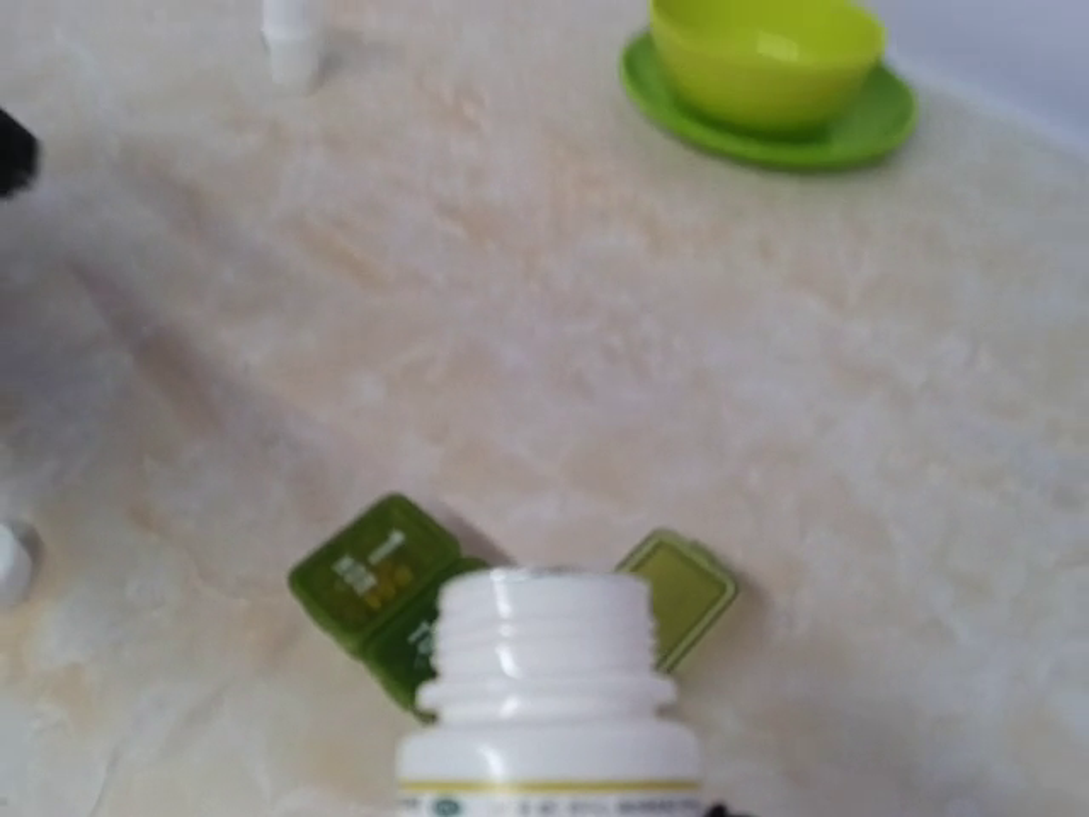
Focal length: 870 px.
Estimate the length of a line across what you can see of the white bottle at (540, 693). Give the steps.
Physical span: about 2.8 cm
Opposite edges: (419, 693), (674, 693)
Apparent span = 674 - 419 = 255 px
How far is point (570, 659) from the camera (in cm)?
8.7
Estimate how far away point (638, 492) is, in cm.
26.7
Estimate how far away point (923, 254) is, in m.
0.350
